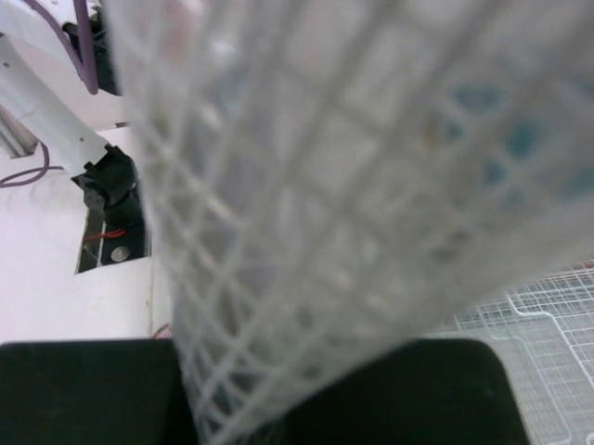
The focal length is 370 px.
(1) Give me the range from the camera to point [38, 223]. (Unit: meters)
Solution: approximately 0.679 meters
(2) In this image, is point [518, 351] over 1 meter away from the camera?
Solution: no
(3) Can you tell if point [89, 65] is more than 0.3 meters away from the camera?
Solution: yes
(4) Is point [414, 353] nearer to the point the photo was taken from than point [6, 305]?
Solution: yes
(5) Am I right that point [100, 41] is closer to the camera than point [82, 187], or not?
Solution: yes
